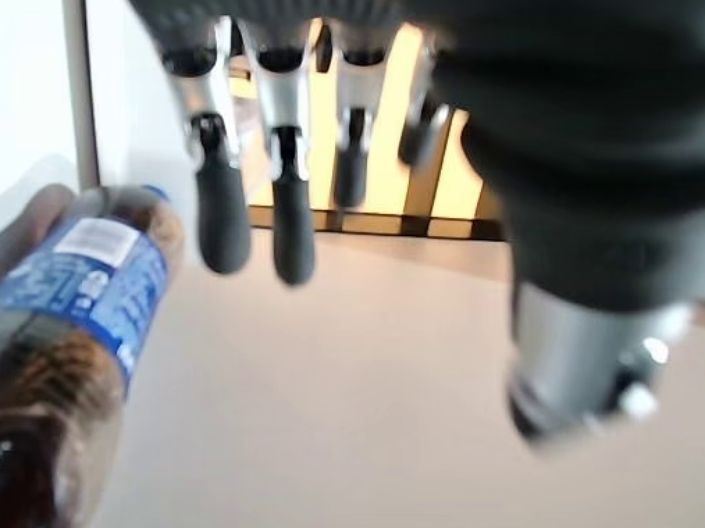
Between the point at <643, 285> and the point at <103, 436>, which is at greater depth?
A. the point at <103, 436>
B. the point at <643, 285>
A.
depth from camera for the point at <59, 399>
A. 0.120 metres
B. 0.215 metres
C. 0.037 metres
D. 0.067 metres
A.
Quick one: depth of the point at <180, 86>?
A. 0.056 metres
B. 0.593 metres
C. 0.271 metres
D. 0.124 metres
D.
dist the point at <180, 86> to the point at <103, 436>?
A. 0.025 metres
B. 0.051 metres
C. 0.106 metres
C.
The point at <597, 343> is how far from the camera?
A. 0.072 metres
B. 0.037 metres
A.
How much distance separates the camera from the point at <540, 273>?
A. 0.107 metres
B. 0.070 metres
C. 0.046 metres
B.
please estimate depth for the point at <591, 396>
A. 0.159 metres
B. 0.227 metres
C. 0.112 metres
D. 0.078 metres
D.
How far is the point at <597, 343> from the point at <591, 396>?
0.013 metres
